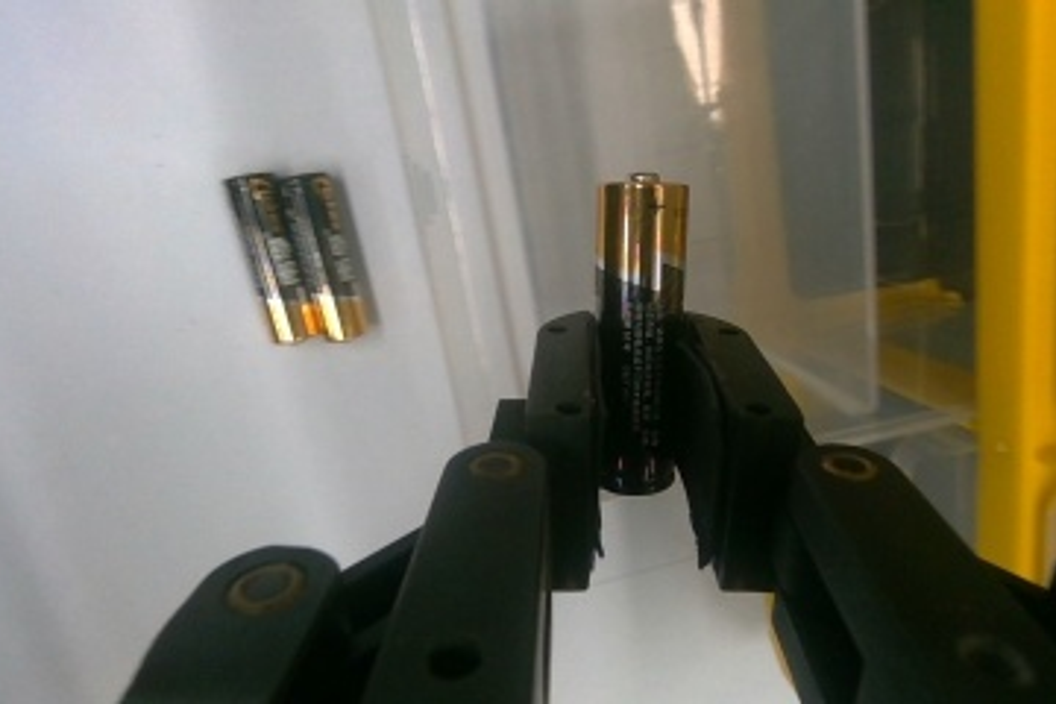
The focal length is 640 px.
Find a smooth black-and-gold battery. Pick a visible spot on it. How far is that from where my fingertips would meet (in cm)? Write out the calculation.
Where the fingertips would meet: at (635, 388), depth: about 11.2 cm
Smooth black-and-gold battery: at (649, 321), depth: about 10.2 cm
Ahead = object depth - fingertip depth = 10.2 - 11.2 = -1.0 cm
Right of the fingertips: about 0.1 cm
Down from the fingertips: about -1.1 cm
Distance = sqrt(ahead^2 + right^2 + down^2) = sqrt((-1.0)^2 + 0.1^2 + (-1.1)^2) = 1.5 cm
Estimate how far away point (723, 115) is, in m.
0.206
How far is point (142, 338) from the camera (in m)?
0.192
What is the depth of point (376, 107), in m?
0.189
